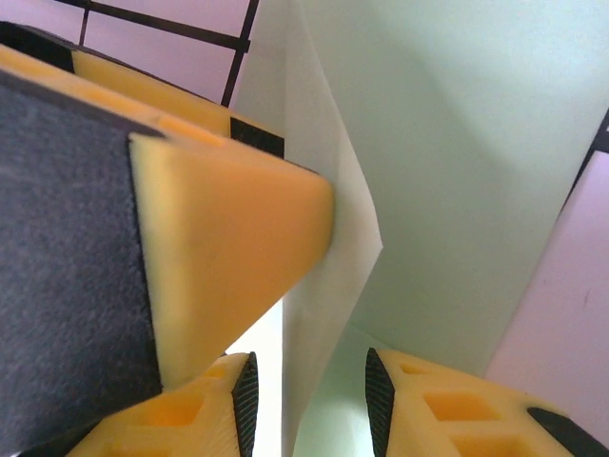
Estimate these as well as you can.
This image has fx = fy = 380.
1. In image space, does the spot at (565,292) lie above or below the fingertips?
above
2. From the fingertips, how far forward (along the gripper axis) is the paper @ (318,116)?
0.038 m
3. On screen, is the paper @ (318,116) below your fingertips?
no
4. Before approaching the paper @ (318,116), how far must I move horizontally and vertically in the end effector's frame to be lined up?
0.002 m to the right, 0.055 m up
